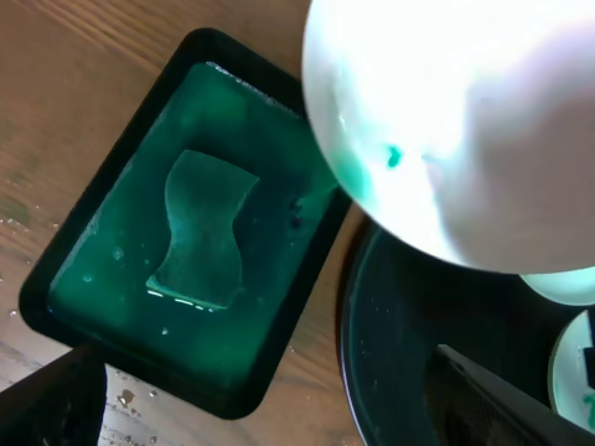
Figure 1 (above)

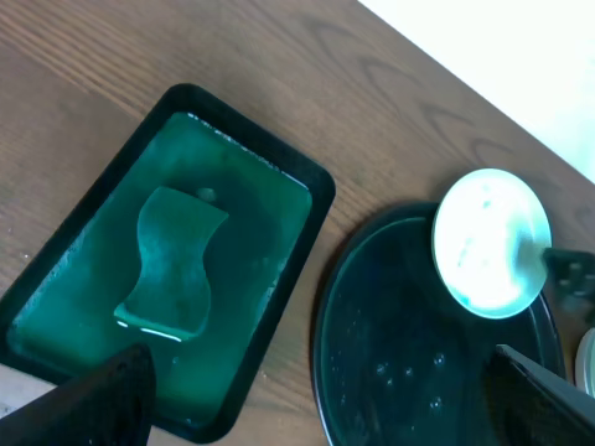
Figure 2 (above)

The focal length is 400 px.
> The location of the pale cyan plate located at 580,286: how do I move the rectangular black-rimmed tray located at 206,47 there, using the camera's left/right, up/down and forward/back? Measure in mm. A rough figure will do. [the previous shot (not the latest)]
368 to the right, 215 down, 57 forward
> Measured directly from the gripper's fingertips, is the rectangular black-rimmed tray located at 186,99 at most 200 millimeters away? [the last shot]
No
